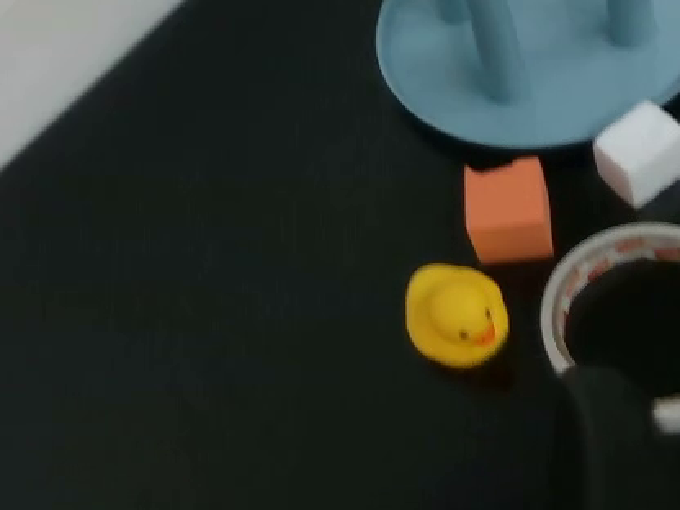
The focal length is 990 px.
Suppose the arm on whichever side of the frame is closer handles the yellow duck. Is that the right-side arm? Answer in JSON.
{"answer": "yes"}
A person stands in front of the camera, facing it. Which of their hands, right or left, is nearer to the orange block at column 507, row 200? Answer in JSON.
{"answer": "left"}
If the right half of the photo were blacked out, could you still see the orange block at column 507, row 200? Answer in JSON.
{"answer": "no"}
